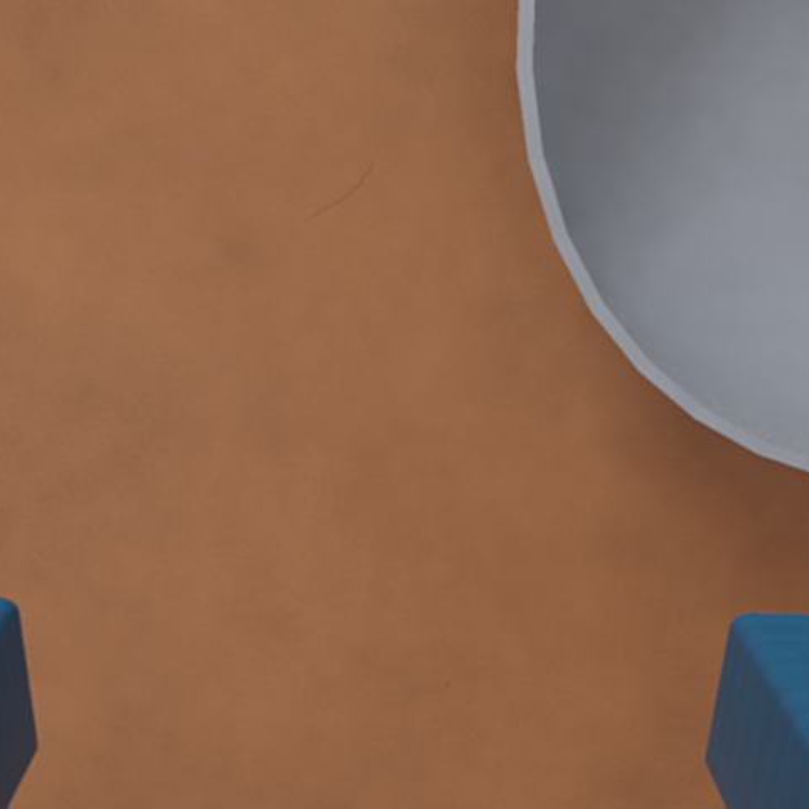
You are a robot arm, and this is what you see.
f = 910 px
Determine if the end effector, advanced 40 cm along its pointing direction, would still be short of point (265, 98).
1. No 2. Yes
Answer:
1
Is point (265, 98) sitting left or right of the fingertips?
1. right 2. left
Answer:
2
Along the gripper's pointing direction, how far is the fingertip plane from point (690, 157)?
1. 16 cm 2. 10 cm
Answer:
1
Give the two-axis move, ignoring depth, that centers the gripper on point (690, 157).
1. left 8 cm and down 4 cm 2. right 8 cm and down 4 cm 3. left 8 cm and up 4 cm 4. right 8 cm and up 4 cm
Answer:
4
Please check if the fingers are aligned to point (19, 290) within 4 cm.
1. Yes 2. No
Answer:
2
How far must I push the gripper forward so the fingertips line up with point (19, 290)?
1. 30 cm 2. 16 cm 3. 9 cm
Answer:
2
